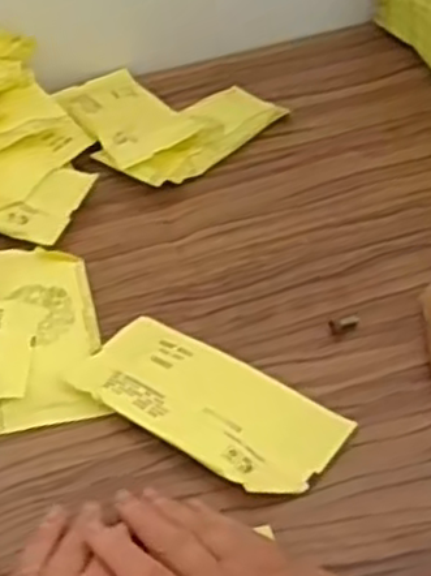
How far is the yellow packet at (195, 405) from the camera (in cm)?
56.2
